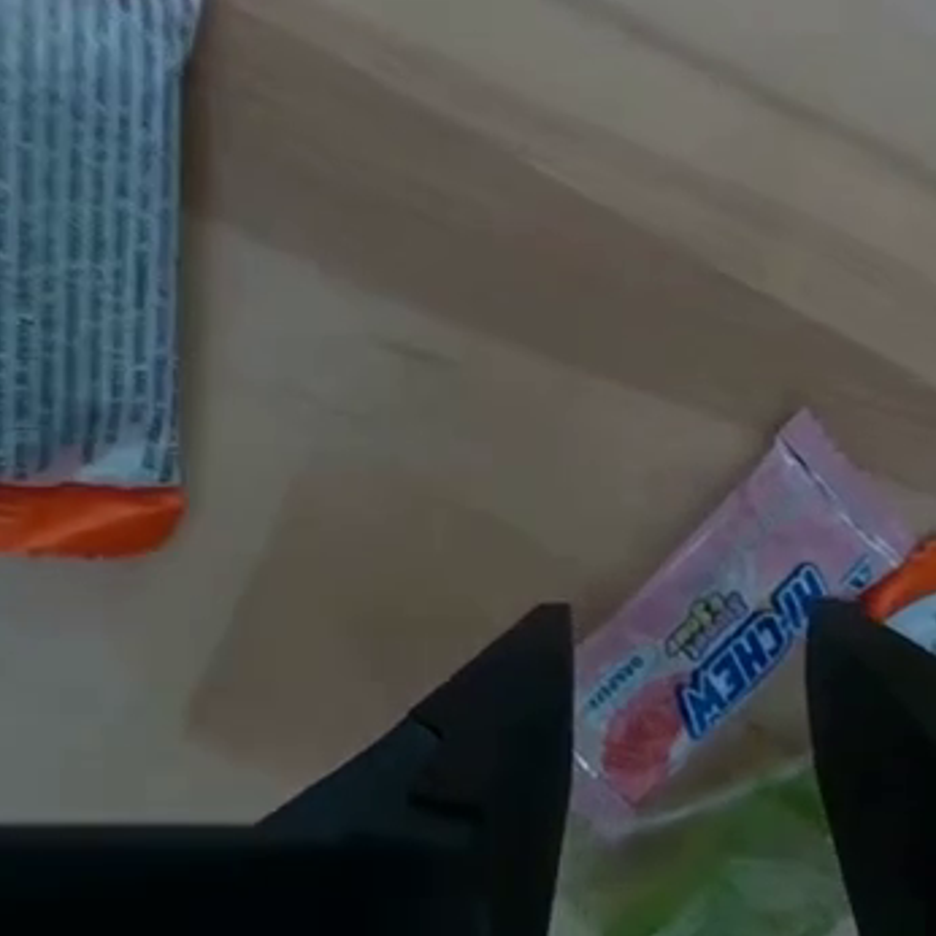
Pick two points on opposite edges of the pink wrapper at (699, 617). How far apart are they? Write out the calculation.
Real size ≈ 2.3 cm
Edges: (657, 573), (762, 683)
Apparent size = sqrt((762 - 657)^2 + (683 - 573)^2) = 152 px
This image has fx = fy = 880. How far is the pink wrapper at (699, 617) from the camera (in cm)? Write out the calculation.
Distance from the camera = focal length * real size / apparent size = 880 * 2.3 / 152 = 13.3 cm
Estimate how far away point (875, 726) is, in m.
0.079
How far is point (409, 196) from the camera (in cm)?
12.1
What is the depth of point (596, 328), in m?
0.126
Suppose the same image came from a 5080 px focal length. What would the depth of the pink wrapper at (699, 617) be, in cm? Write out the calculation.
Distance from the camera = focal length * real size / apparent size = 5080 * 2.3 / 152 = 76.9 cm
